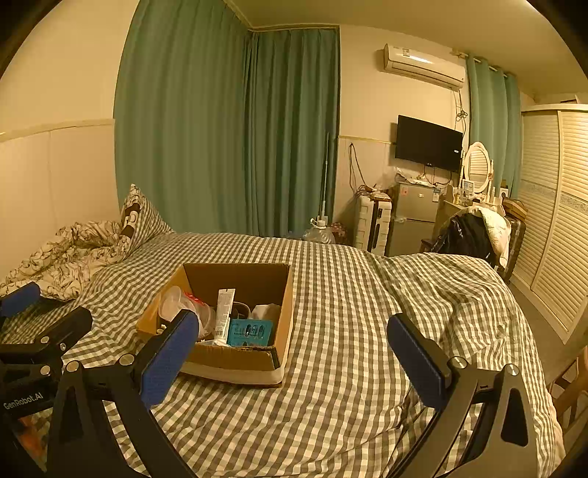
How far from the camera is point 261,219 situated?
2.492 m

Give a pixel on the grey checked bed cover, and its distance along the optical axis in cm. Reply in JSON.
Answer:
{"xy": [338, 385], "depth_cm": 29.3}

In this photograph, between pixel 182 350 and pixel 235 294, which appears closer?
pixel 182 350

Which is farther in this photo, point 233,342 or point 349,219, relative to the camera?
point 349,219

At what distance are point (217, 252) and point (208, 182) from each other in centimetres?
109.7

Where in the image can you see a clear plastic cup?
(180, 303)

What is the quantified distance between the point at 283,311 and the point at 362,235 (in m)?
1.678

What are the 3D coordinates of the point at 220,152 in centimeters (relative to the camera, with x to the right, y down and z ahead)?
(-60.2, -77.0, 168.4)

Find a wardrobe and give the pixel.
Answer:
(551,220)

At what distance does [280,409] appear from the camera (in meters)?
0.257

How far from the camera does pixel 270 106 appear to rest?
2.008 meters

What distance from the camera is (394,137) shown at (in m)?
1.880

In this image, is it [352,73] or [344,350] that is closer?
[344,350]

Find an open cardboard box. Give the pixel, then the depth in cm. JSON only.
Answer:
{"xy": [239, 359], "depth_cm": 25.2}

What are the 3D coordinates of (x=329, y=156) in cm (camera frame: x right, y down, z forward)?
(36.2, -89.6, 212.5)

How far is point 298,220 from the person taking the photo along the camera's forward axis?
240.3 centimetres

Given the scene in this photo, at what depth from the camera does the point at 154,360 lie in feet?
0.215

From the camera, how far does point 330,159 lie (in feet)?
6.991

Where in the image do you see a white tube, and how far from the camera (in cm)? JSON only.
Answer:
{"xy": [224, 313], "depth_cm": 36.6}

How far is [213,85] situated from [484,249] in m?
2.120

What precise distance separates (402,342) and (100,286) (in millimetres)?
615

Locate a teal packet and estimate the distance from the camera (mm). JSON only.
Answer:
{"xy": [250, 331], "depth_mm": 328}

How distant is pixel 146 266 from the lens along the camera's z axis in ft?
1.847
